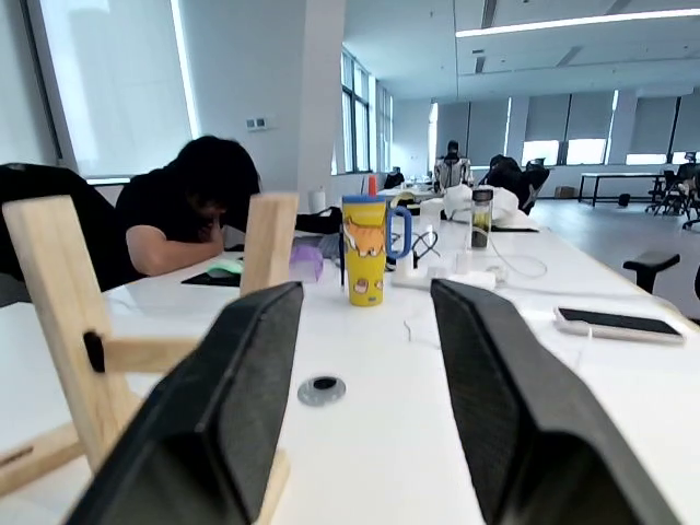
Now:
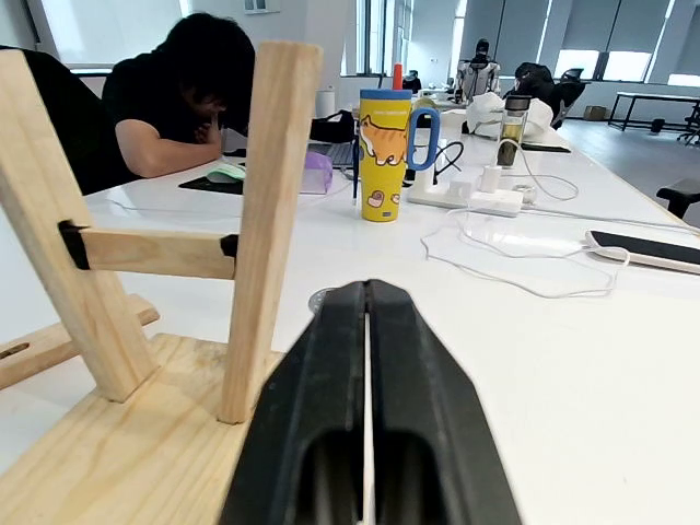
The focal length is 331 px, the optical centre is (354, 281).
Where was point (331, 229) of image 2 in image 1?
[321, 316]
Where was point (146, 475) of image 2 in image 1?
out of view
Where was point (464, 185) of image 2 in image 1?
[439, 269]
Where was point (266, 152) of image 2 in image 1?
[256, 273]
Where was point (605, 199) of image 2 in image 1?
[571, 276]
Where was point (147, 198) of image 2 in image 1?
[150, 296]
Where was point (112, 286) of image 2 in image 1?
[120, 386]
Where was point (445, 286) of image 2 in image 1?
[426, 366]
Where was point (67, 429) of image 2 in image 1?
out of view
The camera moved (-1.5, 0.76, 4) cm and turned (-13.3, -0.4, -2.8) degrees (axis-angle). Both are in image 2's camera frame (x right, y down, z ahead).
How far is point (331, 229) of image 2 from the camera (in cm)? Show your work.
In image 1: (321, 316)
Lens distortion: small
Without the rotation = (321, 316) rotated by (13.3, 0.4, 2.8) degrees = (323, 237)
Shift in x = 323 − 331 = -8 px, too small to triangulate
Depth by eye ≈ 50.2 cm
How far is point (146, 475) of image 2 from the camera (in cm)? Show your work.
In image 1: out of view, so can't triangulate
Depth by eye ≈ 17.7 cm
